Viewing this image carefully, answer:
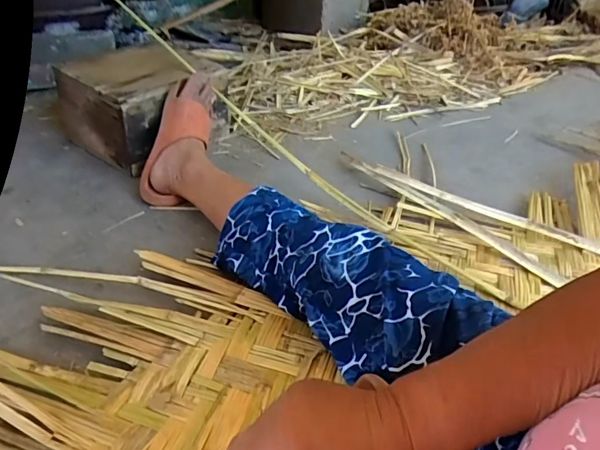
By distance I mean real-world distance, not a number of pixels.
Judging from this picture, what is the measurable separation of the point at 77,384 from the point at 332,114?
0.892m

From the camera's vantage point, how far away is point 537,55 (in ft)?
5.148

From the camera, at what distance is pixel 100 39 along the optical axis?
1184 mm

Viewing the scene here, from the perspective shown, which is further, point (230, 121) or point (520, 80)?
point (520, 80)

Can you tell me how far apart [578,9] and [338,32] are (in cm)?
124.5

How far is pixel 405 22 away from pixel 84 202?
1.149m

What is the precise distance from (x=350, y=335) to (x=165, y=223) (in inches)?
16.15

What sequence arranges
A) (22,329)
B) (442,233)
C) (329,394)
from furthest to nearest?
(442,233)
(22,329)
(329,394)

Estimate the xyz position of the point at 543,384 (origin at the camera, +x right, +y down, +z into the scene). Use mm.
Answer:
(144, 94, 271)

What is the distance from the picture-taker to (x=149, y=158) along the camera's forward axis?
0.842 meters

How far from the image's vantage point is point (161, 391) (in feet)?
1.610

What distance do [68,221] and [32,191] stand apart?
0.134m

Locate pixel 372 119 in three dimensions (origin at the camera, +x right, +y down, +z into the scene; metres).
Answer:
(0.184, -0.269, 1.169)

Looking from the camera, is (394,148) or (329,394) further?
(394,148)

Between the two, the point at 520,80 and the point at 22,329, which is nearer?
the point at 22,329

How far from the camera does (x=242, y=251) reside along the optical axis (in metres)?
0.647

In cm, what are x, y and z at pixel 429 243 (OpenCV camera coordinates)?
(21.1, 3.1, 75.1)

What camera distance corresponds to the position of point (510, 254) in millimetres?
710

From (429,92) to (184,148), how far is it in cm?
78.3

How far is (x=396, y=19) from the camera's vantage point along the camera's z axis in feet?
4.753

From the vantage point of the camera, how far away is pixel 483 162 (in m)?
0.992

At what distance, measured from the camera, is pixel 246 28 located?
5.809 ft

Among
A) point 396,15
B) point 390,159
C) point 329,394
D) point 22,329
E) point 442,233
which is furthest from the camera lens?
point 396,15
